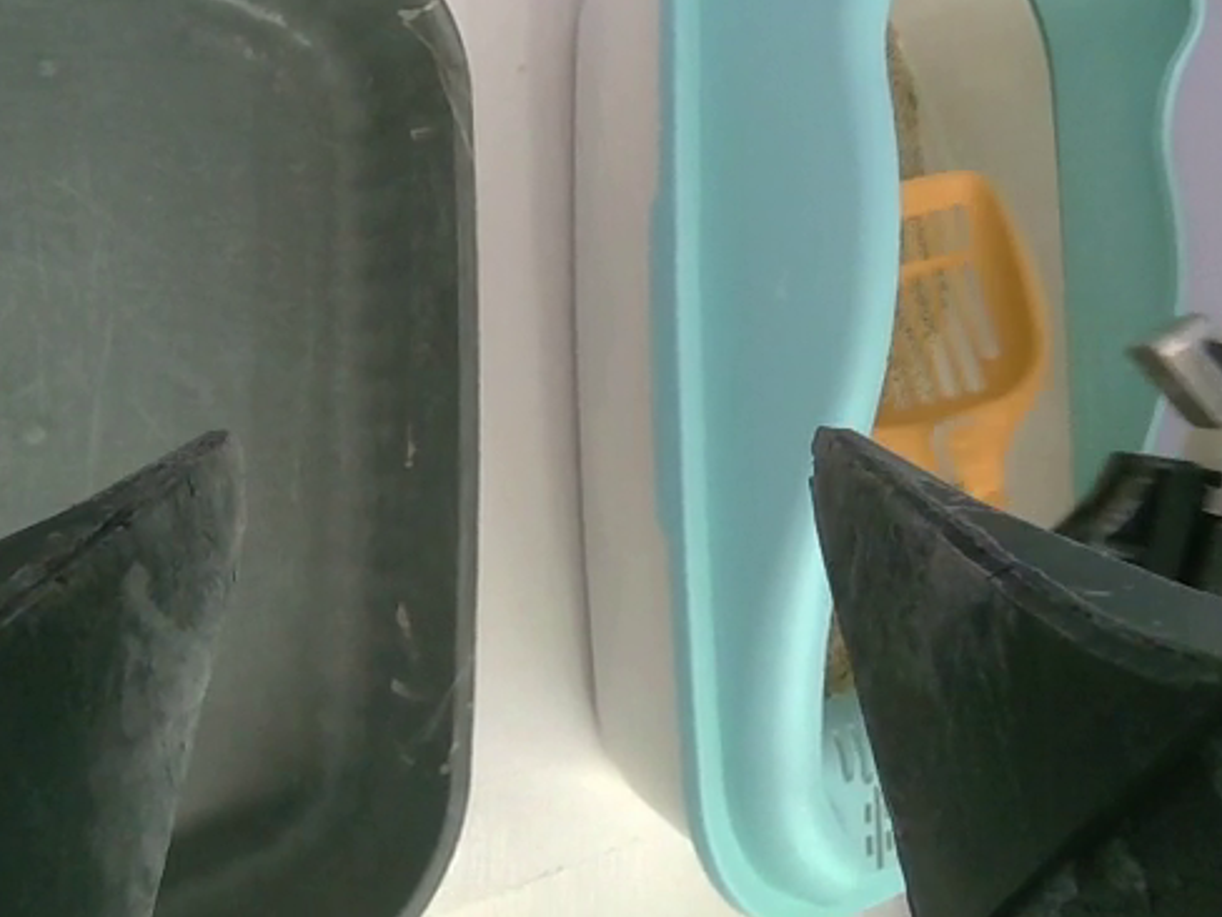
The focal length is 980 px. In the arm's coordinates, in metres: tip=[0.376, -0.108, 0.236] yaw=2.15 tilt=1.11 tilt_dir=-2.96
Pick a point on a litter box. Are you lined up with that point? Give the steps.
Litter box: at (737, 116)
Where the gripper would land if lowered straight down: (126, 443)
Gap right in the image ≈ 0.181 m
Gap up in the image ≈ 0.117 m
Image right, in the arm's axes = (cos(yaw), sin(yaw)) = (cos(2.15), sin(2.15)) = (-0.547, 0.837)
Image up, in the arm's axes = (-sin(yaw), cos(yaw)) = (-0.837, -0.547)
Move = gap right × image right + gap up × image up = 0.181 × (-0.547, 0.837) + 0.117 × (-0.837, -0.547) = (-0.197, 0.087) m
Target = tip + move = (0.376, -0.108) + (-0.197, 0.087) = (0.179, -0.021) m
Distance to move = √((-0.197)² + 0.087²) = 0.215 m
Lined up (within 0.02 m)? 0.215 ≥ 0.02, so no
